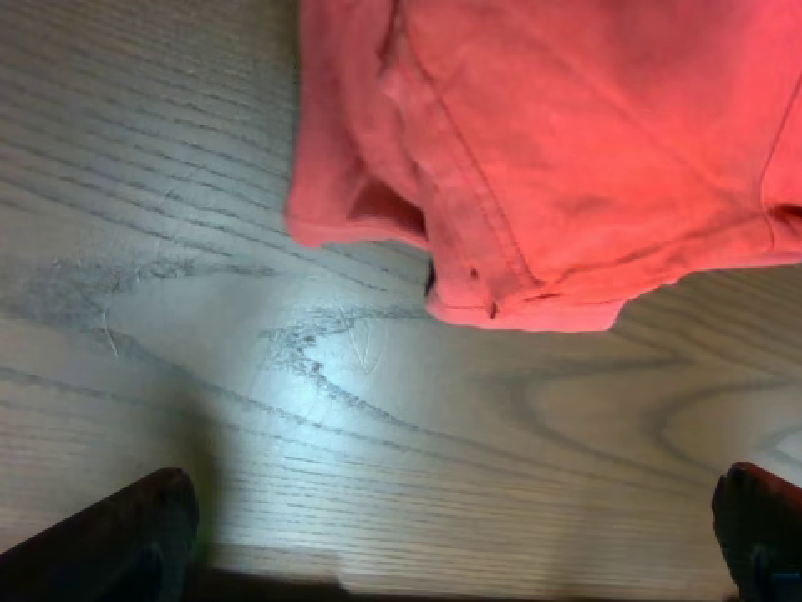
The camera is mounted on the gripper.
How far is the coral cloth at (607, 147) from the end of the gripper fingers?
14.1 centimeters.
